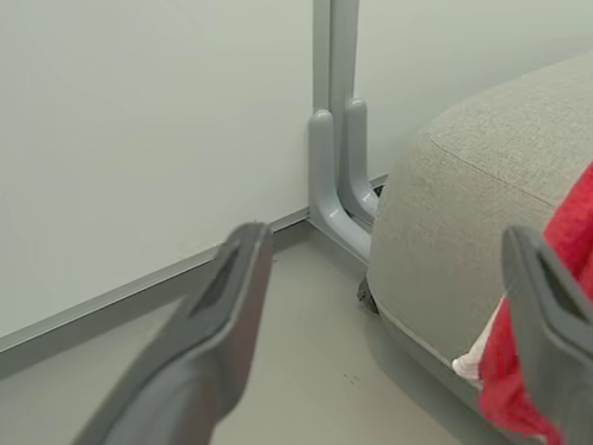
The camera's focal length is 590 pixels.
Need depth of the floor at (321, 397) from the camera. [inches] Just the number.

27.8

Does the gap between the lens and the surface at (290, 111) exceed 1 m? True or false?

False

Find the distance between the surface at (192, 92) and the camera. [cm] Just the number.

69.3

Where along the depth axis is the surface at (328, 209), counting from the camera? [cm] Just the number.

88.3

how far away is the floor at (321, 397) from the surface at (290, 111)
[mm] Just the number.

375

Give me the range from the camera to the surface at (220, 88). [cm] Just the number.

71.1

